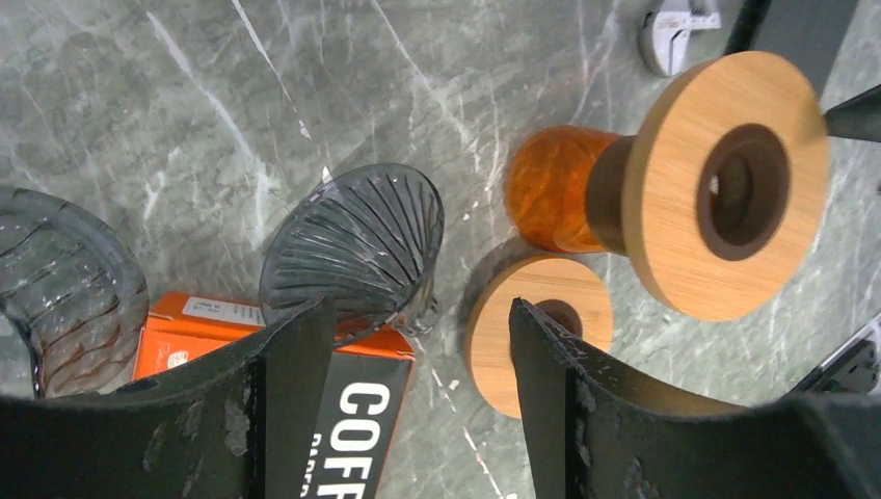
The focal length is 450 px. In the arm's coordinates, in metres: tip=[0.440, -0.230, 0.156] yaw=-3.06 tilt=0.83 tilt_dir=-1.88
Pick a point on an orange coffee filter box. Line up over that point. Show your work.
Orange coffee filter box: pixel (355, 403)
Spot straight below the gripper: (343, 251)
Error right in the image: about -0.004 m
Error up in the image: about -0.077 m
Image right, in the arm's axes = (cos(yaw), sin(yaw)) = (cos(-3.06), sin(-3.06)) = (-0.997, -0.082)
Image up, in the arm's axes = (-sin(yaw), cos(yaw)) = (0.082, -0.997)
Move = error right * image right + error up * image up = -0.004 * (-0.997, -0.082) + (-0.077) * (0.082, -0.997) = (-0.002, 0.077) m
Goal = tip + move = (0.440, -0.230) + (-0.002, 0.077) = (0.438, -0.153) m
Length of the move = sqrt((-0.002)^2 + 0.077^2) = 0.077 m
Lined up before the move (within 0.02 m)? 0.077 >= 0.02, so no
